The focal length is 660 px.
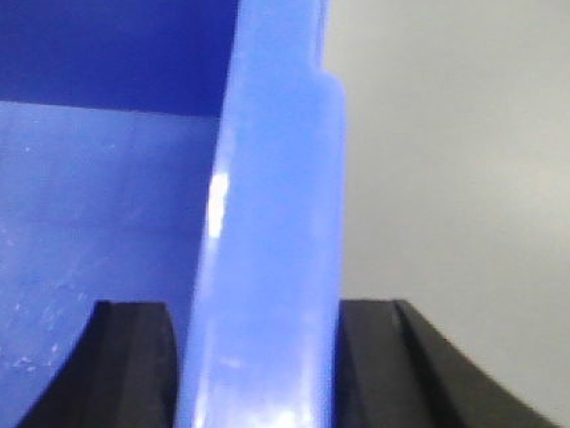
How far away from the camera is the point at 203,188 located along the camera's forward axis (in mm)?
311

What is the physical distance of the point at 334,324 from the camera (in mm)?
102

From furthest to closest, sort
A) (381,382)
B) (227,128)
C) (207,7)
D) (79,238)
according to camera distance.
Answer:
(79,238) → (207,7) → (227,128) → (381,382)

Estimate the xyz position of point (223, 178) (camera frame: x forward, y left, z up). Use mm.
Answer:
(111, 10, 6)

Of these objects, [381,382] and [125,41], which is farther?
[125,41]

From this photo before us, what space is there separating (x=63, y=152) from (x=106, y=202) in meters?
0.035

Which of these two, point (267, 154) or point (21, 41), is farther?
point (21, 41)

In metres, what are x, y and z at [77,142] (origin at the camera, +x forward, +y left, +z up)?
(0.302, 0.097, 0.033)

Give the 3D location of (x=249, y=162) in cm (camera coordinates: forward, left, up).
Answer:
(11.2, 0.6, 0.9)

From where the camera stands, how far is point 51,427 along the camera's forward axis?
82 mm

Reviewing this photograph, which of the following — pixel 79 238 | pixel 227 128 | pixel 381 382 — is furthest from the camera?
pixel 79 238

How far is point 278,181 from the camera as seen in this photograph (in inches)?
4.34

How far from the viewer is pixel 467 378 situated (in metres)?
0.092

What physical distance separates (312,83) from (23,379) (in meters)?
0.207

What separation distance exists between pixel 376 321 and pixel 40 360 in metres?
0.199

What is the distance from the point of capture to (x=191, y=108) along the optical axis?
30.5 centimetres

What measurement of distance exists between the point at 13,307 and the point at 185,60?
12.6cm

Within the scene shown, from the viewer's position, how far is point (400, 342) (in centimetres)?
10.5

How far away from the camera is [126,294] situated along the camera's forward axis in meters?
0.284

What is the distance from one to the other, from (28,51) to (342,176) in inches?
8.01

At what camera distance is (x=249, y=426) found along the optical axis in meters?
0.091

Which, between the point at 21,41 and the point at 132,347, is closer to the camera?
the point at 132,347

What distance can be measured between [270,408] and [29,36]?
22.2cm
